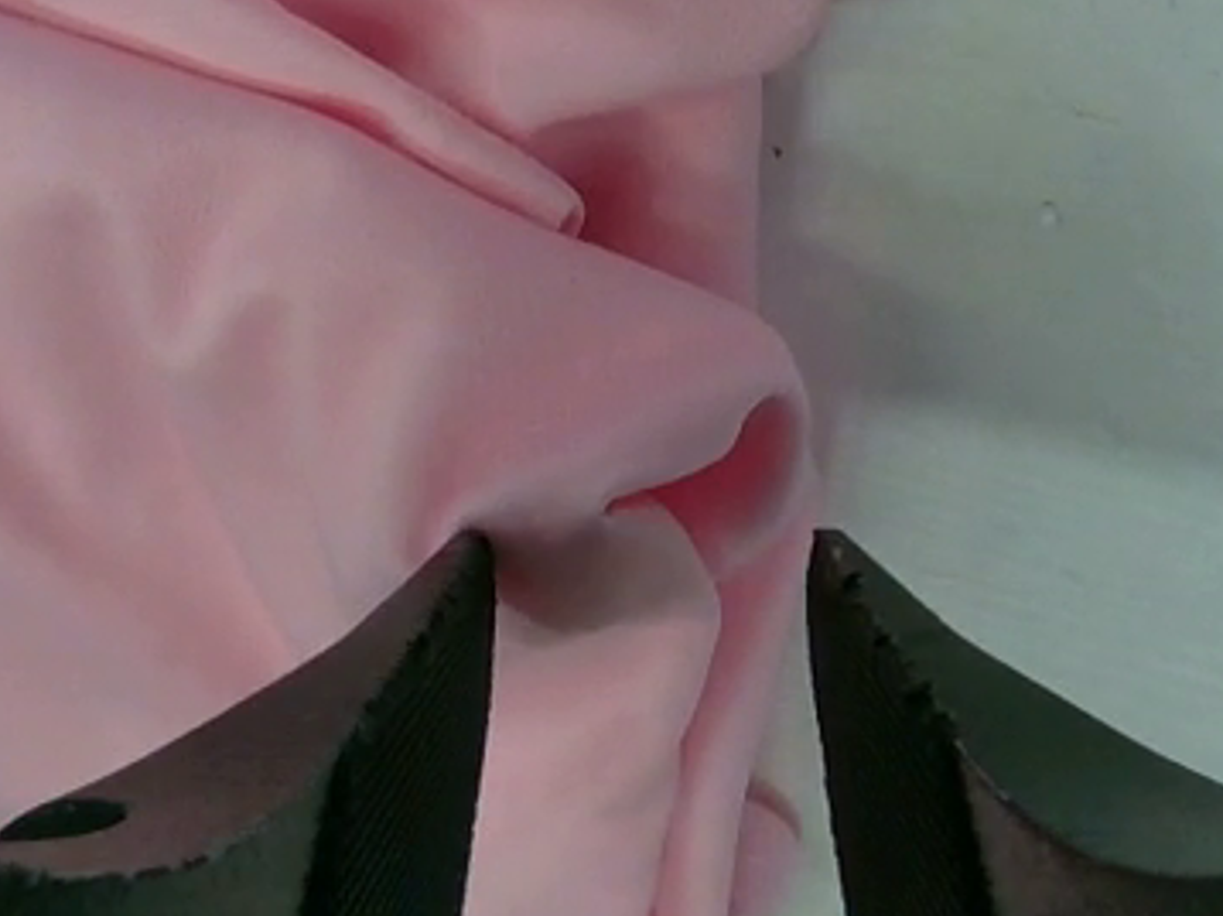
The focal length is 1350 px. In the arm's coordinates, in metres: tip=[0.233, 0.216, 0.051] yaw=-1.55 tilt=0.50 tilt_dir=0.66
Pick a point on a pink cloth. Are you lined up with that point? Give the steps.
Pink cloth: at (172, 11)
Where the gripper would land: (675, 498)
Error right in the picture ≈ -0.063 m
Error up in the picture ≈ 0.050 m
Picture right, in the arm's axes = (cos(yaw), sin(yaw)) = (cos(-1.55), sin(-1.55)) = (0.021, -1.000)
Picture up, in the arm's axes = (-sin(yaw), cos(yaw)) = (1.000, 0.021)
Move = error right × picture right + error up × picture up = -0.063 × (0.021, -1.000) + 0.050 × (1.000, 0.021) = (0.049, 0.064) m
Target = tip + move = (0.233, 0.216) + (0.049, 0.064) = (0.282, 0.280) m
Length of the move = √(0.049² + 0.064²) = 0.081 m
Lined up (within 0.02 m)? 0.081 ≥ 0.02, so no
